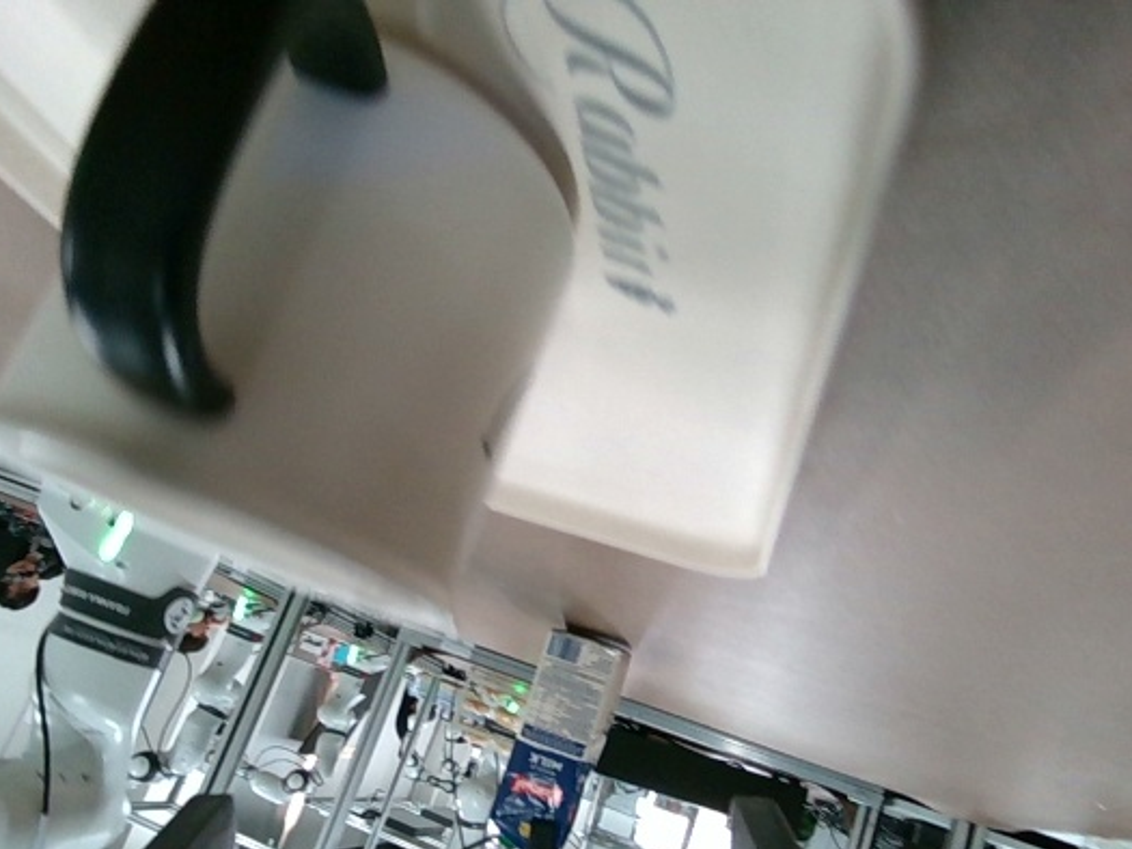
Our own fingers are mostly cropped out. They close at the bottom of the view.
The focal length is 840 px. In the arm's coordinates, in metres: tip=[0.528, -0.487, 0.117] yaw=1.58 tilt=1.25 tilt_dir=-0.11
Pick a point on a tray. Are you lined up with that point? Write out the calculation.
Tray: pixel (744, 324)
Spot straight below the gripper: (662, 303)
Offset right in the image: about 0.019 m
Offset up in the image: about 0.002 m
Image right, in the arm's axes = (cos(yaw), sin(yaw)) = (cos(1.58), sin(1.58)) = (-0.009, 1.000)
Image up, in the arm's axes = (-sin(yaw), cos(yaw)) = (-1.000, -0.009)
Move = offset right * image right + offset up * image up = 0.019 * (-0.009, 1.000) + 0.002 * (-1.000, -0.009) = (-0.002, 0.019) m
Target = tip + move = (0.528, -0.487) + (-0.002, 0.019) = (0.526, -0.468) m
Length of the move = sqrt((-0.002)^2 + 0.019^2) = 0.019 m
Lined up (within 0.02 m)? 0.019 < 0.02, so yes
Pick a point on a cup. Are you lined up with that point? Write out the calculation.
Cup: pixel (337, 324)
Spot straight below the gripper: (662, 303)
Offset right in the image: about -0.045 m
Offset up in the image: about 0.057 m, after correcting for the viewing angle (in raw pixels, the point is below the landing spot)
Image right, in the arm's axes = (cos(yaw), sin(yaw)) = (cos(1.58), sin(1.58)) = (-0.009, 1.000)
Image up, in the arm's axes = (-sin(yaw), cos(yaw)) = (-1.000, -0.009)
Move = offset right * image right + offset up * image up = -0.045 * (-0.009, 1.000) + 0.057 * (-1.000, -0.009) = (-0.057, -0.046) m
Target = tip + move = (0.528, -0.487) + (-0.057, -0.046) = (0.471, -0.533) m
Length of the move = sqrt((-0.057)^2 + (-0.046)^2) = 0.073 m
Lined up (within 0.02 m)? 0.073 >= 0.02, so no
